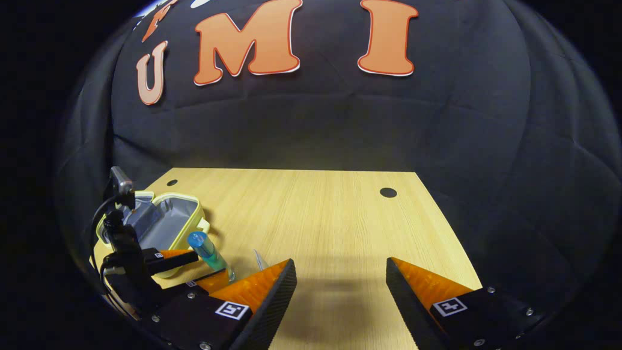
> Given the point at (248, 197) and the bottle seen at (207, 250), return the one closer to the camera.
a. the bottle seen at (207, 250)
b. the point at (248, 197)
a.
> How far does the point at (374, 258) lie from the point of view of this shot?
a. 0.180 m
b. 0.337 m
b.
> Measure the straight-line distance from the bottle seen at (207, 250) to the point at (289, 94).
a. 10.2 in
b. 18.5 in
b.
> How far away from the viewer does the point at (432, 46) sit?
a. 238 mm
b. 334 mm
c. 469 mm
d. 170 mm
b.
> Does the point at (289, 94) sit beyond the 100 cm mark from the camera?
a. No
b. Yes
a.
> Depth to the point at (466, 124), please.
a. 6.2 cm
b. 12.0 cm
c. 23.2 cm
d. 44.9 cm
d.
